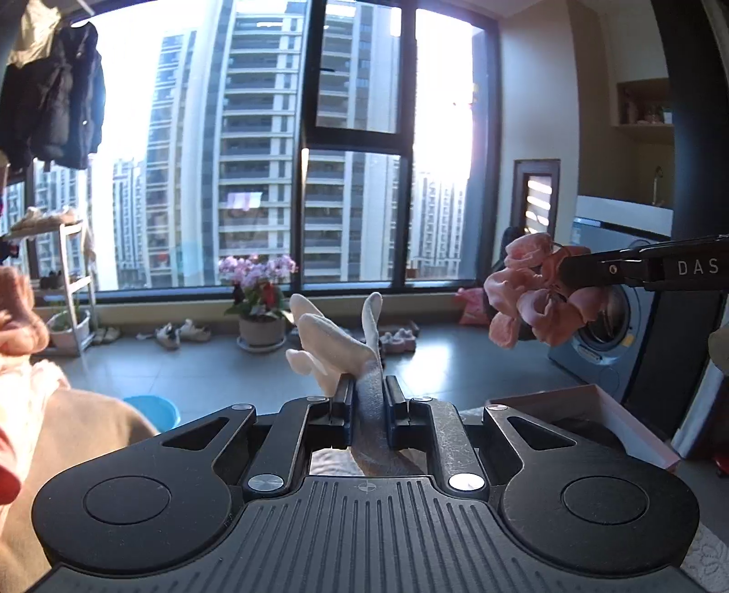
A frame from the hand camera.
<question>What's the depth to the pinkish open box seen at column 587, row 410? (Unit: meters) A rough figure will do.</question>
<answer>Approx. 0.4 metres</answer>
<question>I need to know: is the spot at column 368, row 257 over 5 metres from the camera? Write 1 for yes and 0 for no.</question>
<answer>0</answer>
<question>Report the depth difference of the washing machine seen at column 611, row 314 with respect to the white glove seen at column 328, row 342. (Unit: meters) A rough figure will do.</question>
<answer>Approx. 1.2 metres</answer>
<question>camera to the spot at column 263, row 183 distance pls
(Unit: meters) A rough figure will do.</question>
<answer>Approx. 1.9 metres</answer>
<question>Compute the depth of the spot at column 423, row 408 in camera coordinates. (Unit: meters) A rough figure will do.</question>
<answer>Approx. 0.1 metres</answer>
